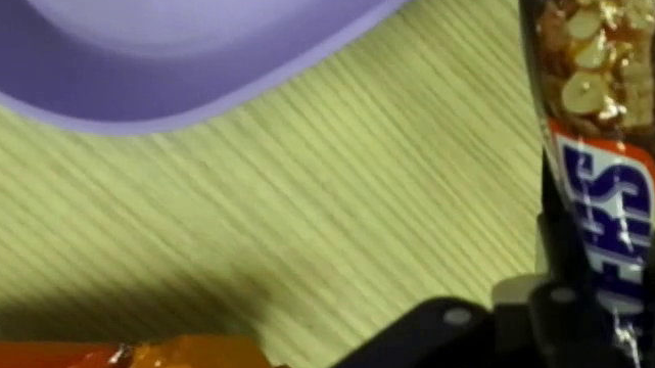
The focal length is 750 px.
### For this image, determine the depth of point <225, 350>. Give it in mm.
213 millimetres

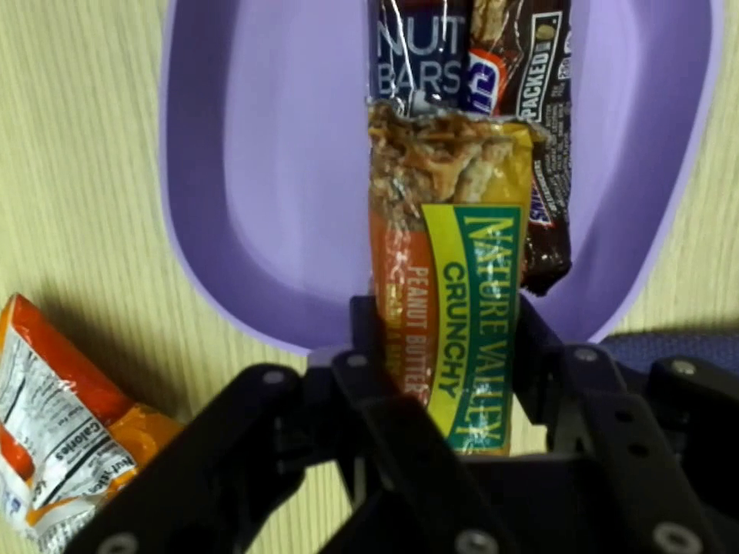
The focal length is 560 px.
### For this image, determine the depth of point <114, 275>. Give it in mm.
258 millimetres

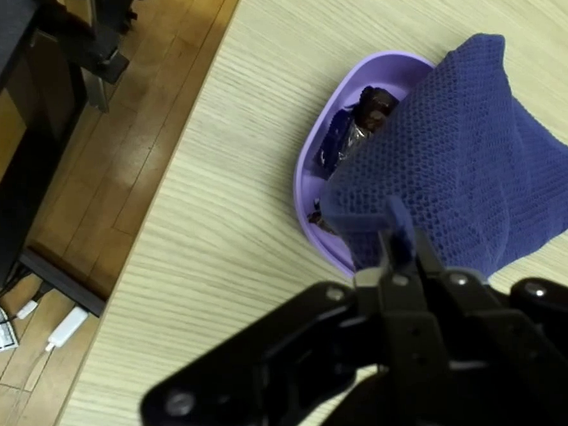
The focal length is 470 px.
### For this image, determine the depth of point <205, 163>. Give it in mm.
317 millimetres

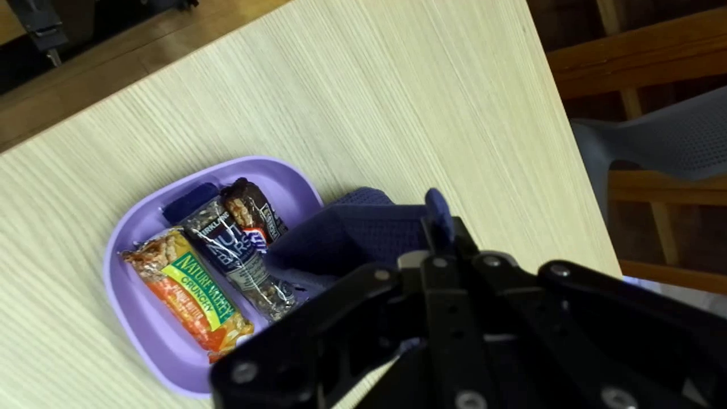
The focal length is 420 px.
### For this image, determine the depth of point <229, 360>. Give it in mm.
89 millimetres

